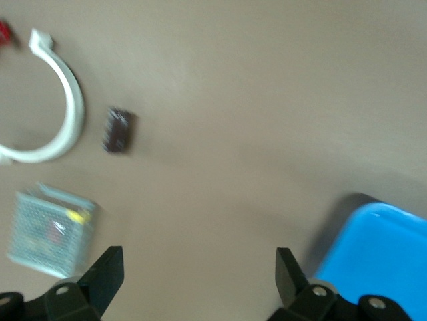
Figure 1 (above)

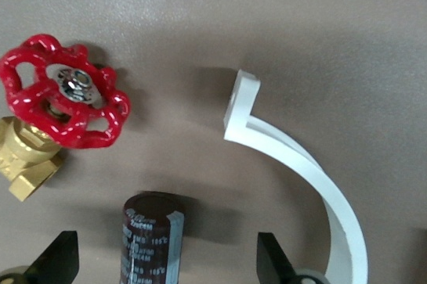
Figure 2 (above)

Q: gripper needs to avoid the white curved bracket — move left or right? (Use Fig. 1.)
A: right
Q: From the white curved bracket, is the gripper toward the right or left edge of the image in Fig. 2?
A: left
